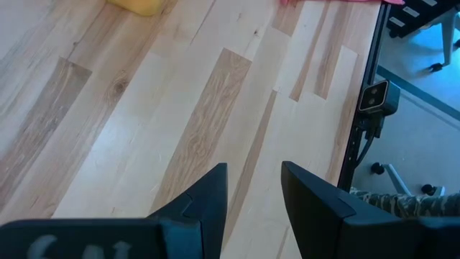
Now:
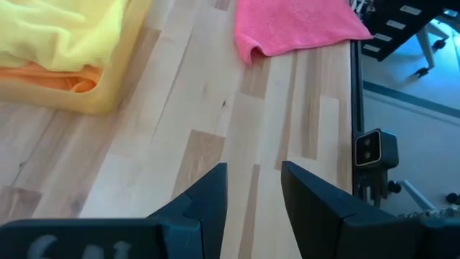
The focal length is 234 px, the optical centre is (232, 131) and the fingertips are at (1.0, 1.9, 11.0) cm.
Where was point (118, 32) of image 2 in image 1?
out of view
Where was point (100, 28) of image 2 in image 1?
out of view
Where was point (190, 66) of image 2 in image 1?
out of view
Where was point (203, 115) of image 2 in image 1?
[236, 37]
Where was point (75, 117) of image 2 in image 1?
[123, 12]
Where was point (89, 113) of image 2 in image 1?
[135, 11]
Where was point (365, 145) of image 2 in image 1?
[371, 94]
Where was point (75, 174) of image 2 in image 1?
[120, 62]
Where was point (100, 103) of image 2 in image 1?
[146, 5]
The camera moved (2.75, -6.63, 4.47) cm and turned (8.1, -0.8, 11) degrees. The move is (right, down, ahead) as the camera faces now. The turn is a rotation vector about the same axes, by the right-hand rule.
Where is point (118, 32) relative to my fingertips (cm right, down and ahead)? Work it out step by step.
Match in image 1: out of view, so can't triangulate
Depth ≈ 24.6 cm
Right of the camera ≈ -12.1 cm
Down from the camera ≈ -10.6 cm
Offset = (right, down, depth) − fingertips = (-12.1, -10.6, 24.6) − (1.0, 1.9, 11.0) = (-13.1, -12.5, 13.6) cm
Between the fingers? no
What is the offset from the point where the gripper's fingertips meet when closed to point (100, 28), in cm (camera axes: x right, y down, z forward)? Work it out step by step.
Match in image 1: out of view, so can't triangulate
Depth ≈ 24.3 cm
Right of the camera ≈ -13.9 cm
Down from the camera ≈ -10.9 cm
Offset = (right, down, depth) − fingertips = (-13.9, -10.9, 24.3) − (1.0, 1.9, 11.0) = (-14.9, -12.8, 13.3) cm
Between the fingers? no
